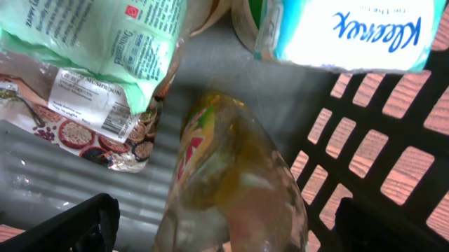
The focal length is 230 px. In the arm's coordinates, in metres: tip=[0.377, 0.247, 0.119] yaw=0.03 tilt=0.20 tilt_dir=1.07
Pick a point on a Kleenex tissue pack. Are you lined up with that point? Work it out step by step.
Kleenex tissue pack: at (339, 35)
Going straight down, the gripper lands at: (212, 134)
Error right in the picture ≈ 0.032 m
Error up in the picture ≈ 0.066 m
Picture right, in the arm's axes = (cos(yaw), sin(yaw)) = (cos(0.03), sin(0.03)) = (1.000, 0.030)
Picture up, in the arm's axes = (-sin(yaw), cos(yaw)) = (-0.030, 1.000)
Move = error right * picture right + error up * picture up = 0.032 * (1.000, 0.030) + 0.066 * (-0.030, 1.000) = (0.030, 0.067) m
Target = tip + move = (0.377, 0.247) + (0.030, 0.067) = (0.407, 0.314) m
Length of the move = sqrt(0.030^2 + 0.067^2) = 0.073 m
Lined up (within 0.02 m)? 0.073 >= 0.02, so no
